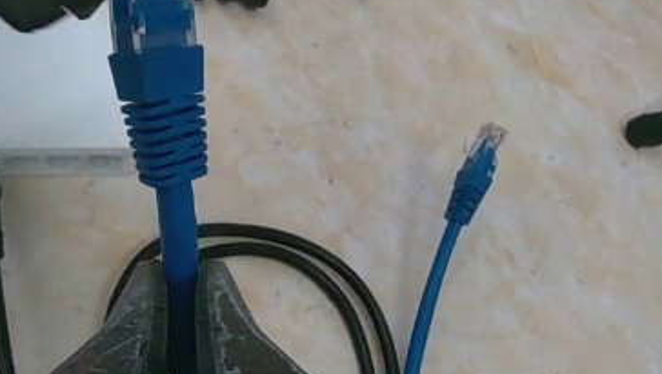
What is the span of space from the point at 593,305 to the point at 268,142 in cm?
17.8

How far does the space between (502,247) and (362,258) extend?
0.080 m

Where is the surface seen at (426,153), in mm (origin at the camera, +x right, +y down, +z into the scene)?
(43, -16, 379)

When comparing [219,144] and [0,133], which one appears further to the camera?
[219,144]

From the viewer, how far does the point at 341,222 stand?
33.6 cm

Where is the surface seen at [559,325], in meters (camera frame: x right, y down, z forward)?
(0.101, 0.063, 0.378)

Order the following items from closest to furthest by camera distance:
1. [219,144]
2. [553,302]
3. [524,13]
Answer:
[219,144], [553,302], [524,13]

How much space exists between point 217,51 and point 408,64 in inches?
4.16

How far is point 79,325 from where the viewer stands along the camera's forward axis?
0.852 ft

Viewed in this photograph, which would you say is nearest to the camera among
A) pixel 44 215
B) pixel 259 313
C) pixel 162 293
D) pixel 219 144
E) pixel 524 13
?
pixel 162 293

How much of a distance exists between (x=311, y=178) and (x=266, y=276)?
0.052 m

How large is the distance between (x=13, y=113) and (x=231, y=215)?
3.74 inches

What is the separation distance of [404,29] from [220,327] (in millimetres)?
321

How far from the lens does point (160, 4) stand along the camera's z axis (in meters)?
0.116

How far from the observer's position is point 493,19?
45.1cm

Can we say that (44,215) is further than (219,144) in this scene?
No

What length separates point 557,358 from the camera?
1.210 ft

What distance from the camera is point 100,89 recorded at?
10.80 inches

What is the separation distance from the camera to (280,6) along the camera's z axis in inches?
14.60

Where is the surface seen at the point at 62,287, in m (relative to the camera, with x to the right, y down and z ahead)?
(-0.092, 0.035, 0.262)

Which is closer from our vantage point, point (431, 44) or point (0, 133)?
point (0, 133)

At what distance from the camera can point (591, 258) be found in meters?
0.408

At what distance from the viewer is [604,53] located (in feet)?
1.612
